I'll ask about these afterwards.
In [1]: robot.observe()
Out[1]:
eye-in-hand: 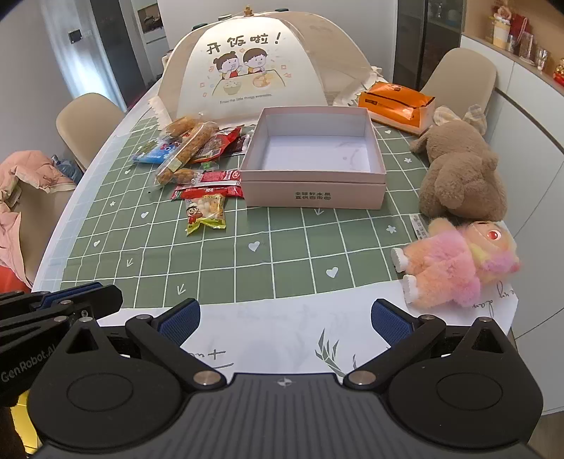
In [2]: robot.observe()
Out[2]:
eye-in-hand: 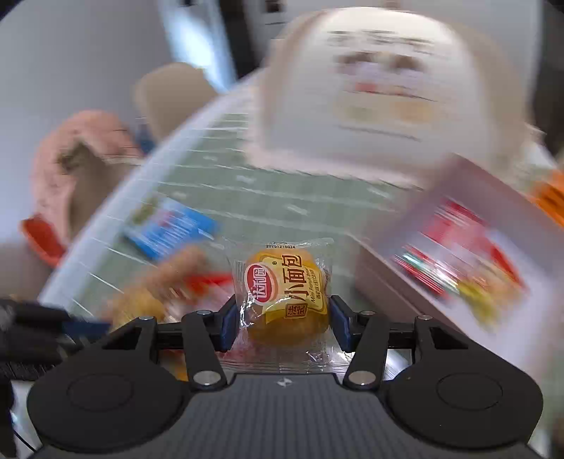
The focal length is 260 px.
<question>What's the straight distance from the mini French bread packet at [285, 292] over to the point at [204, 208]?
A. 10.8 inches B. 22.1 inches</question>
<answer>A. 10.8 inches</answer>
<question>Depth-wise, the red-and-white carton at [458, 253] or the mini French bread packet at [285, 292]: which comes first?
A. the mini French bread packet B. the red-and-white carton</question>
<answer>A. the mini French bread packet</answer>
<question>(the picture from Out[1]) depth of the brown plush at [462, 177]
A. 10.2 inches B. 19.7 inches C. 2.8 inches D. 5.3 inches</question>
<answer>A. 10.2 inches</answer>
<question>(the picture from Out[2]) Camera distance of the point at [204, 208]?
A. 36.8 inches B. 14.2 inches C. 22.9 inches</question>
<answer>B. 14.2 inches</answer>
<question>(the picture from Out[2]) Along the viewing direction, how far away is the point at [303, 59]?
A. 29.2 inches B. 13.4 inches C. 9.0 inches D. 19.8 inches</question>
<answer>B. 13.4 inches</answer>
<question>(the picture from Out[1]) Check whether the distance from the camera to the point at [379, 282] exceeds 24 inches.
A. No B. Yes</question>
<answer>A. No</answer>
